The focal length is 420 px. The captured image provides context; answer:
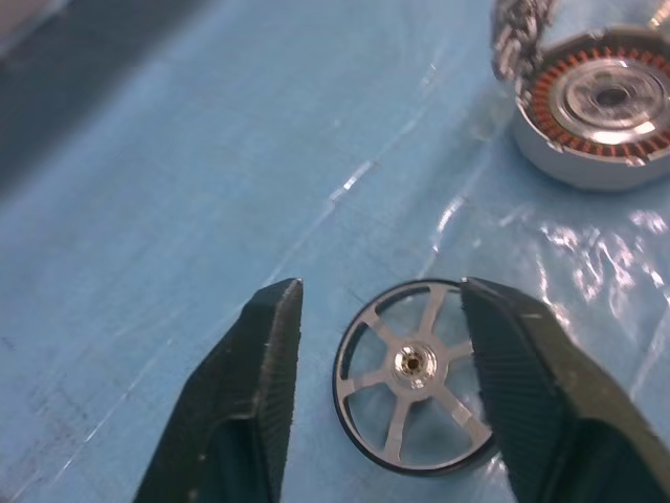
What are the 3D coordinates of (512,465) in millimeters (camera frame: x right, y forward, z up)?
(32, 77, -39)

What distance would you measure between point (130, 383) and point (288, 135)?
7.45 inches

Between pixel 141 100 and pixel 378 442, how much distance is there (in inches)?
13.21

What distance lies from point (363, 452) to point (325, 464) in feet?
0.086

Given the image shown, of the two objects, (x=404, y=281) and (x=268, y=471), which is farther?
(x=404, y=281)

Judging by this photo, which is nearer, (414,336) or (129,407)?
(414,336)

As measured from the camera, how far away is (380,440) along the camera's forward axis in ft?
0.622

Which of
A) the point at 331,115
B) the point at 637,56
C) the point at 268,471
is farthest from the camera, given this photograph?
the point at 331,115

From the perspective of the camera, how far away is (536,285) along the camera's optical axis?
0.674ft

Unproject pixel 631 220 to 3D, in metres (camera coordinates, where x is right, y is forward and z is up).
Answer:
(0.149, 0.208, 0.018)

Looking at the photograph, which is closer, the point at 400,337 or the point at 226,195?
the point at 400,337

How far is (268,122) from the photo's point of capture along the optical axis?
303 millimetres

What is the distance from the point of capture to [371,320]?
19.9 centimetres

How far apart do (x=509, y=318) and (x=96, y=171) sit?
0.347m

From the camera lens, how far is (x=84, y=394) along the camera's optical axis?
24.1cm

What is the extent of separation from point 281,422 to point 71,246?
0.292 m

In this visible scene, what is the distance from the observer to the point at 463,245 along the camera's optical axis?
0.736 feet

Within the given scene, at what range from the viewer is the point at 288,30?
1.136ft

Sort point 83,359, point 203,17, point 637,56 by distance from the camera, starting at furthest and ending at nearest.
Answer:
point 203,17
point 83,359
point 637,56

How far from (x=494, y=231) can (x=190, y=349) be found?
184 millimetres

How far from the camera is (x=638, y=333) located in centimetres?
18.5

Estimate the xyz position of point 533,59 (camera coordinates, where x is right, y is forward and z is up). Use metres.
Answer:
(0.107, 0.224, 0.109)

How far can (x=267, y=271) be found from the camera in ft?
0.813
